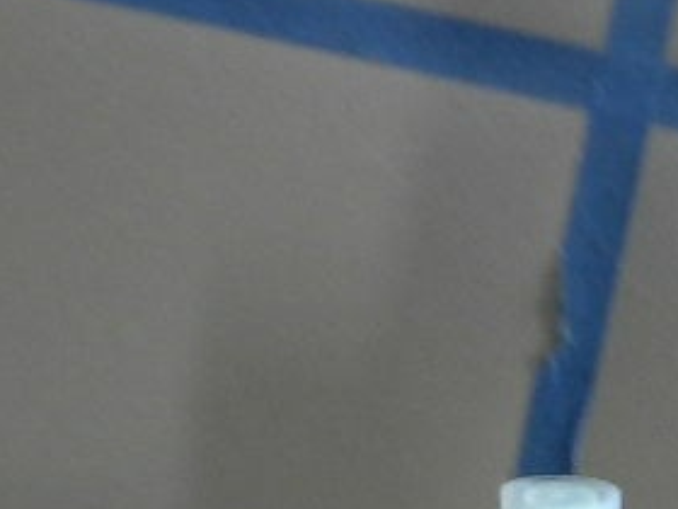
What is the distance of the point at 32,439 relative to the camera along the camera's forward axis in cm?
19.0

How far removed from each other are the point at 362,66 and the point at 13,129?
58 millimetres

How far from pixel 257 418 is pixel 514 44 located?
7.4cm

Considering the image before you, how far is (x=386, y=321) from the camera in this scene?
0.18 m

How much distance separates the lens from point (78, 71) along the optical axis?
189 mm

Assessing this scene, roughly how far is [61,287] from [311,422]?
47mm

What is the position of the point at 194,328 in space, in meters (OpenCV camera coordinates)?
(-0.023, 0.012, 0.187)

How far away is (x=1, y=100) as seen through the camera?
191 millimetres

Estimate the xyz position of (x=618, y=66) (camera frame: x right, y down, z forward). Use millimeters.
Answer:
(46, -31, 180)

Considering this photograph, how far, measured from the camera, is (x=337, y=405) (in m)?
0.18

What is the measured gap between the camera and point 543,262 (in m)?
0.18

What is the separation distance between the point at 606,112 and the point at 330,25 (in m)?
0.05

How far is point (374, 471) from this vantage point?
184 millimetres

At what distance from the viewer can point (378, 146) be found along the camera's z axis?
0.18 meters

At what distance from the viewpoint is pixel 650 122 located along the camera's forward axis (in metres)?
0.18

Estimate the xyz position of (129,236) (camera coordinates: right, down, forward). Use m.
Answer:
(-0.034, -0.003, 0.188)

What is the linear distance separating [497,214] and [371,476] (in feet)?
0.16

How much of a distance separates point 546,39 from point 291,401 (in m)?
0.07
